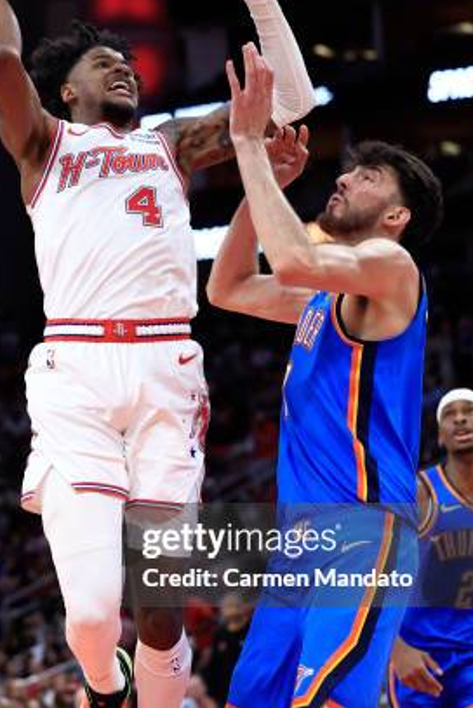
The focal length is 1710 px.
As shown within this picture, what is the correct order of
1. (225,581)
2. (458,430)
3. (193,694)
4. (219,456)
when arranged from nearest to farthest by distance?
(458,430)
(225,581)
(193,694)
(219,456)

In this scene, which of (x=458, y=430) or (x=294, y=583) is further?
(x=458, y=430)

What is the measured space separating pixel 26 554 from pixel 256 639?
19.8 meters

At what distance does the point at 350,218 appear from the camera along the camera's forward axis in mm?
6490

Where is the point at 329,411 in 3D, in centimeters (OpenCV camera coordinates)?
(33, 21, 613)

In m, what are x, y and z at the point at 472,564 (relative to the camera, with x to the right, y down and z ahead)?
(1.19, 1.07, 8.65)

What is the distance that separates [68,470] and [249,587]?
7440mm

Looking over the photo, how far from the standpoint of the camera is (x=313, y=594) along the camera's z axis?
586 cm

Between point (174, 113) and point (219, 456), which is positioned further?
point (174, 113)

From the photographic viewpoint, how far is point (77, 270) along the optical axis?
21.8 feet

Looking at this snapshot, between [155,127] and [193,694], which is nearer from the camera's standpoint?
[155,127]

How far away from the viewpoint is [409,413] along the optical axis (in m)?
6.25

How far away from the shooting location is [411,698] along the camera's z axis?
8.12 meters

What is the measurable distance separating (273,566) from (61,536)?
863mm

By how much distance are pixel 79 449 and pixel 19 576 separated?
1899 cm

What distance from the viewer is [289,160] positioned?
7.04 metres

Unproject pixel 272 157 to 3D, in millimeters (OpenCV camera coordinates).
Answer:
(146, -808, 7032)

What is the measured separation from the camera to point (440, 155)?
3282 cm

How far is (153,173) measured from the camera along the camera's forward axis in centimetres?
682

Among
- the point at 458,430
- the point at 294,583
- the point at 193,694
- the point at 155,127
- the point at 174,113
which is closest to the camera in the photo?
the point at 294,583

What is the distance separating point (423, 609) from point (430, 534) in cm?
54

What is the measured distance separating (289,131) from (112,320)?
110 cm

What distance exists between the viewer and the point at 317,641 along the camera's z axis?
5.70 metres
